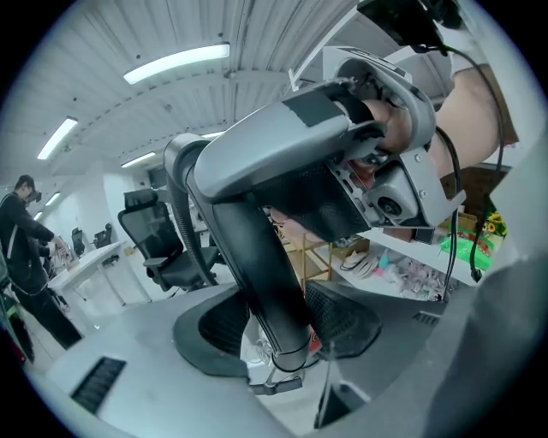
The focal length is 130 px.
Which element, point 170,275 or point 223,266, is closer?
point 170,275

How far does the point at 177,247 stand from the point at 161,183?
4.902m

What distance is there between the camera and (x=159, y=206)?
3.287ft

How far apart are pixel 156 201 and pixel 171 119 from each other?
2593mm

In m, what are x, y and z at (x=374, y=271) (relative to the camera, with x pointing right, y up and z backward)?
(0.743, -0.400, -0.811)

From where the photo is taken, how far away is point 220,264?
1.619 metres

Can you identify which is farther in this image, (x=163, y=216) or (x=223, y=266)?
(x=223, y=266)

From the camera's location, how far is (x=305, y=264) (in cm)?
90.1

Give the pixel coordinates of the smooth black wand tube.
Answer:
[253, 256]

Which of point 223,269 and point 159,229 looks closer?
point 159,229

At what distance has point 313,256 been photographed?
131.1 cm

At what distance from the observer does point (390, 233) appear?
0.527 meters

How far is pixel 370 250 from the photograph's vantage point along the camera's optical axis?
1.033m

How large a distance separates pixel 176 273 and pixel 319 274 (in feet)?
3.569

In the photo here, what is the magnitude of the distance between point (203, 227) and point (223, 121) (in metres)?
2.925

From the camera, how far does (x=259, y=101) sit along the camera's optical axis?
2.390 metres

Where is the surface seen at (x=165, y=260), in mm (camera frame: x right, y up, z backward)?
(-670, -249, -621)

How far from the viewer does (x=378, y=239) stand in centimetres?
58.4
